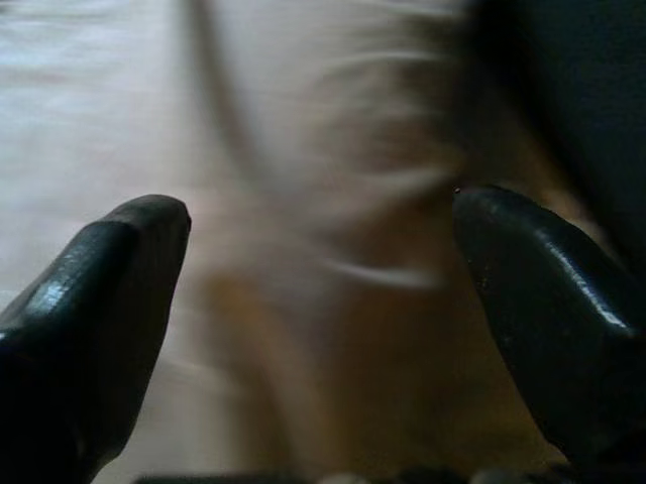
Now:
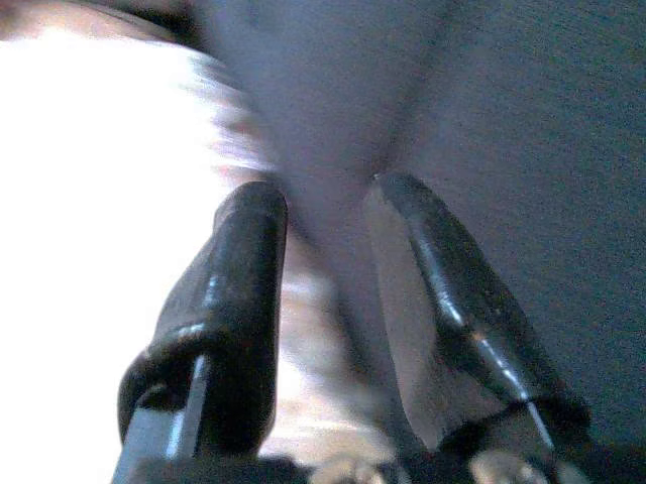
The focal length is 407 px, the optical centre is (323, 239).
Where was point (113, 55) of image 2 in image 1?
out of view
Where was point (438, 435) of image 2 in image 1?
on the gripper
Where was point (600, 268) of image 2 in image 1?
out of view
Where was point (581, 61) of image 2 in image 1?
out of view
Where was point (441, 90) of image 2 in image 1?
out of view
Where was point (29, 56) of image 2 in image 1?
out of view
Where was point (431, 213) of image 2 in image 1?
on the gripper
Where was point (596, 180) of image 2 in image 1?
out of view
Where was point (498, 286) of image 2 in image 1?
on the gripper
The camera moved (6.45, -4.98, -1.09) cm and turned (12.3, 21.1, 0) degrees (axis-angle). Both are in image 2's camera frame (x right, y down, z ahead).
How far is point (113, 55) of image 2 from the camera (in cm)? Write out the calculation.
In image 1: out of view, so can't triangulate
Estimated depth: about 38.3 cm
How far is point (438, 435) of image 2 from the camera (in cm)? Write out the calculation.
In image 1: it moves with the camera, so can't triangulate
Estimated depth: about 6.4 cm
